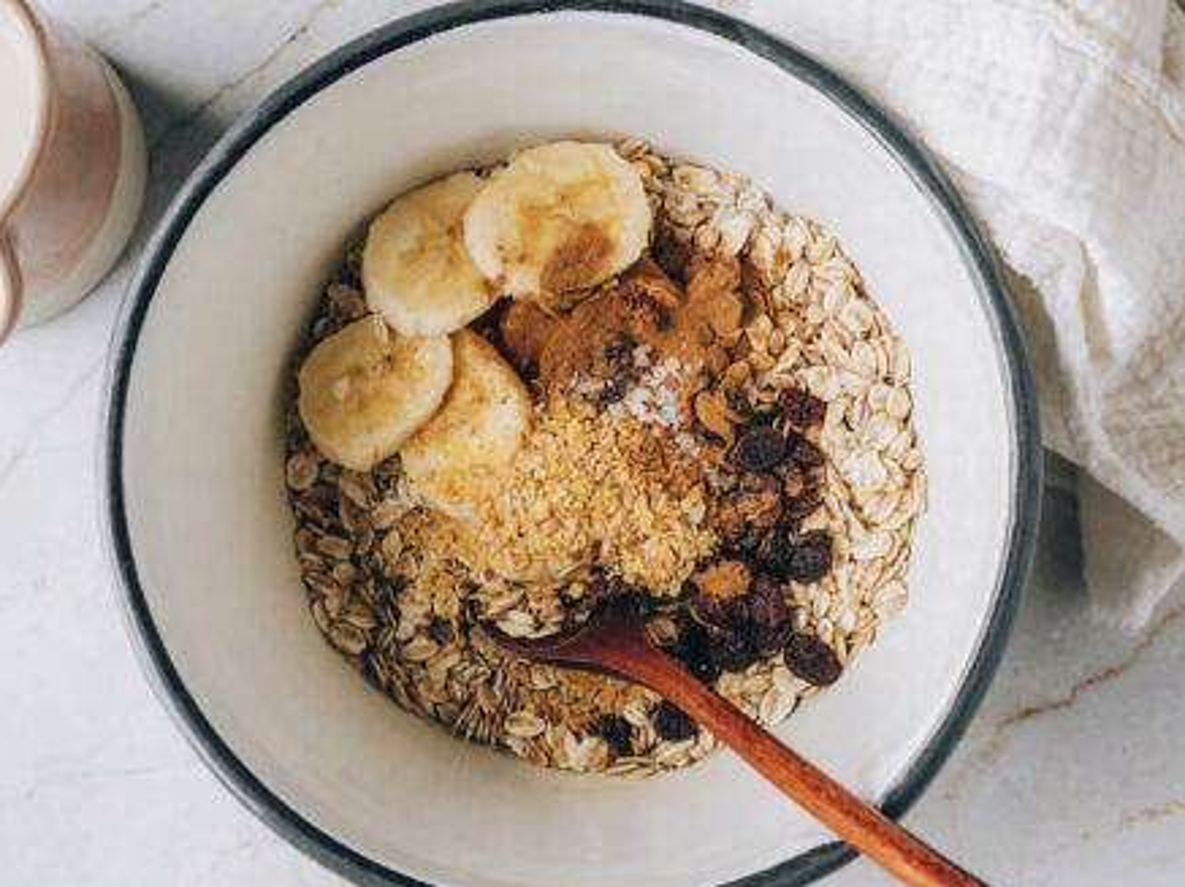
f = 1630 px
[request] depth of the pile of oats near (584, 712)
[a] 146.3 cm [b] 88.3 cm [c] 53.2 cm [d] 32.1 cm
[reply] d
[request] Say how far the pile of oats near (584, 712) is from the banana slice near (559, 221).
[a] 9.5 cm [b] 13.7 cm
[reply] a
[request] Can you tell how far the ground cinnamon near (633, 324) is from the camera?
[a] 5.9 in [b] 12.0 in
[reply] b
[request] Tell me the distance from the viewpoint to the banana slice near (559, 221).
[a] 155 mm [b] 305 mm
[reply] b
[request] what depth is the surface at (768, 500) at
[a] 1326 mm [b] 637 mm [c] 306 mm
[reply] c
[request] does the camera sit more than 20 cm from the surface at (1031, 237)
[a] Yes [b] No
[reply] a
